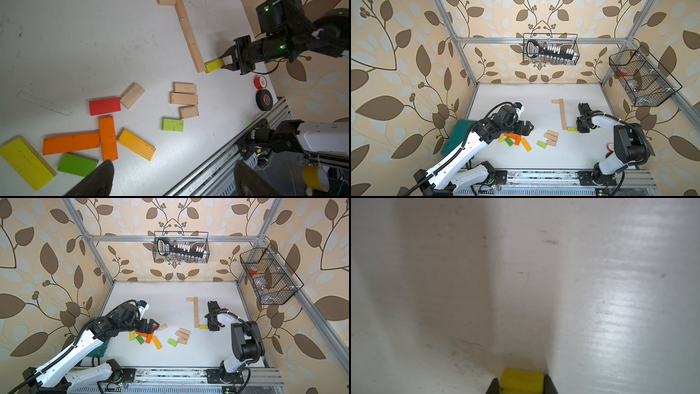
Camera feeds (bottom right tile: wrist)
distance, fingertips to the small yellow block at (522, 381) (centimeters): 0.8
